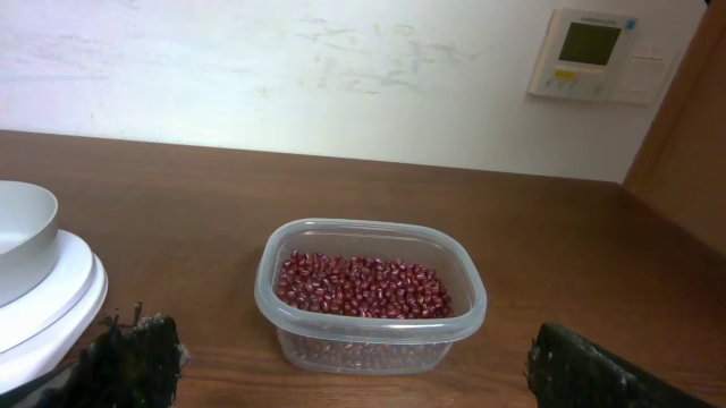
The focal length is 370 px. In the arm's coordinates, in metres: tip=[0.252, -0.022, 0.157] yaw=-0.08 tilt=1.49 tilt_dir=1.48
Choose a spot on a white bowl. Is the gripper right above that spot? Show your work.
White bowl: pixel (28, 203)
Spot straight below the gripper: below the picture
Error right in the picture ≈ -0.255 m
Error up in the picture ≈ 0.183 m
Picture right, in the arm's axes = (cos(yaw), sin(yaw)) = (cos(-0.08), sin(-0.08)) = (0.997, -0.080)
Picture up, in the arm's axes = (-sin(yaw), cos(yaw)) = (0.080, 0.997)
Move = error right · picture right + error up · picture up = -0.255 · (0.997, -0.080) + 0.183 · (0.080, 0.997) = (-0.240, 0.203) m
New position = tip + move = (0.252, -0.022) + (-0.240, 0.203) = (0.012, 0.181) m
Length of the move = √((-0.240)² + 0.203²) = 0.314 m
Lined up (within 0.02 m)? 0.314 ≥ 0.02, so no
